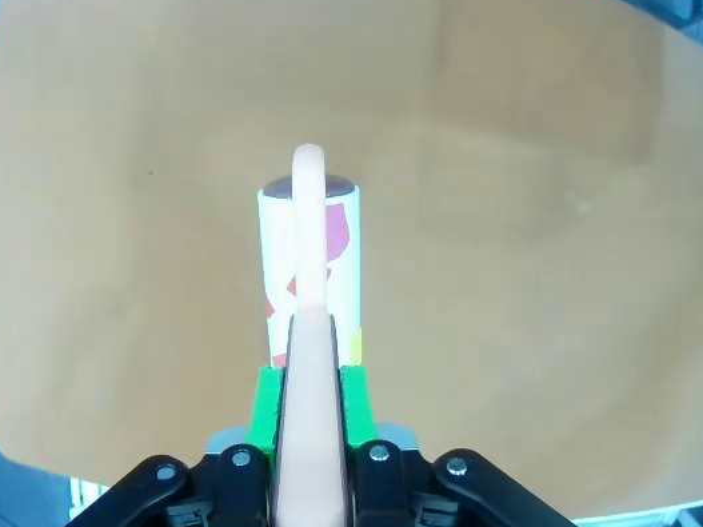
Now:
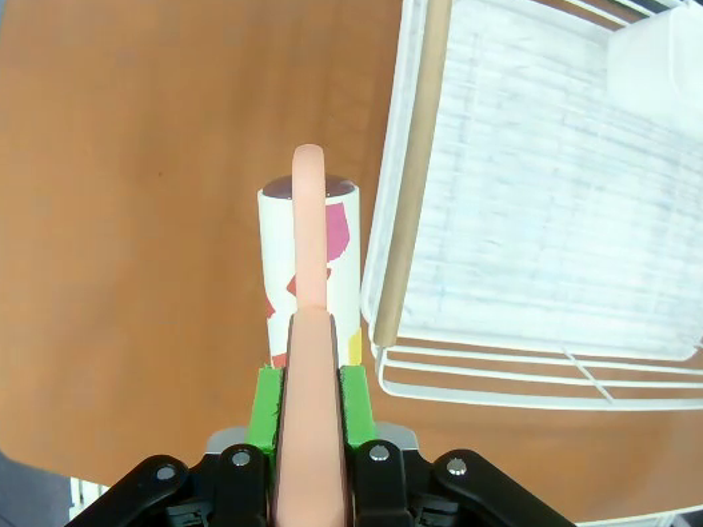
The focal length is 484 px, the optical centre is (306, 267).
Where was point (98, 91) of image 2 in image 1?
[90, 92]
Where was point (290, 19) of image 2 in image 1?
[279, 16]
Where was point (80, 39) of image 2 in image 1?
[72, 41]
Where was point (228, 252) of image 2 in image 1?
[222, 251]
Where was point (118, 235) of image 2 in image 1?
[112, 235]
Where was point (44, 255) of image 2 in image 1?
[40, 256]
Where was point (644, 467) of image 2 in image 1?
[647, 462]
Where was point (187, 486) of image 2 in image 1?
on the gripper
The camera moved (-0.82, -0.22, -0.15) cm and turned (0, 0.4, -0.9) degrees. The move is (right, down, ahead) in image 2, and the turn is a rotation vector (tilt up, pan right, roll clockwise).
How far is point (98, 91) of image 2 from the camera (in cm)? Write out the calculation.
In image 1: (90, 92)
Lens distortion: too large to triangulate
Depth by eye: about 37.8 cm
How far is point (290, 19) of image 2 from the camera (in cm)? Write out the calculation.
In image 1: (279, 16)
Lens distortion: too large to triangulate
Depth by eye: about 36.8 cm
